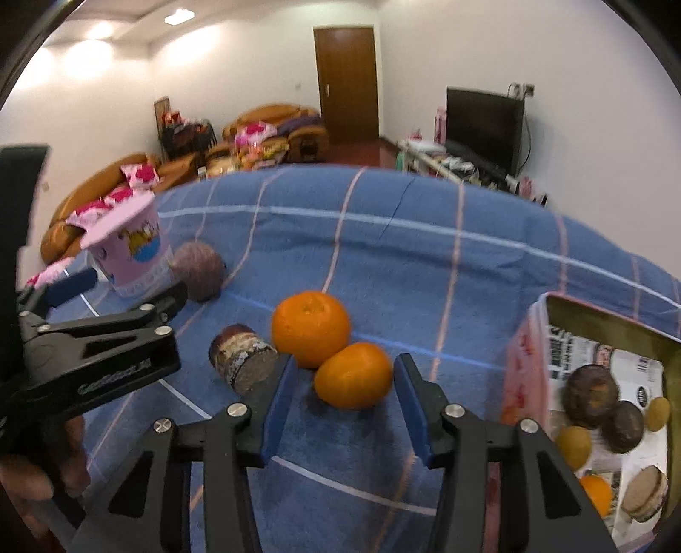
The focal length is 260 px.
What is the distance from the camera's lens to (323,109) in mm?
3327

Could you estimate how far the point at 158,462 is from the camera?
0.04 meters

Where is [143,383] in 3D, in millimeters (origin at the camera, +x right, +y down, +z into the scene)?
(-87, 39, 84)

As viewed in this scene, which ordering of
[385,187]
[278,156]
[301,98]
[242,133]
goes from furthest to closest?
1. [301,98]
2. [242,133]
3. [278,156]
4. [385,187]

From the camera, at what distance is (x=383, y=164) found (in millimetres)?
2894

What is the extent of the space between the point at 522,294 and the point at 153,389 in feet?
0.89

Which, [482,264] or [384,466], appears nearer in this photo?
[384,466]

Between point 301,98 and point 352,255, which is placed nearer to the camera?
point 352,255

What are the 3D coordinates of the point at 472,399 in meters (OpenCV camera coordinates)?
(0.075, 0.062, 0.129)

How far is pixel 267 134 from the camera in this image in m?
2.72

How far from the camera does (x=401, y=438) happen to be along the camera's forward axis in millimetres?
118

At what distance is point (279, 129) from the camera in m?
2.81

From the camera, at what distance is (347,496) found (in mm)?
98

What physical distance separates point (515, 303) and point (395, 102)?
3.76 meters

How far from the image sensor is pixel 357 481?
0.10 meters

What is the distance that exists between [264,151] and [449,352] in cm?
208.6

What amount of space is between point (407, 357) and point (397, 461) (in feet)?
0.18
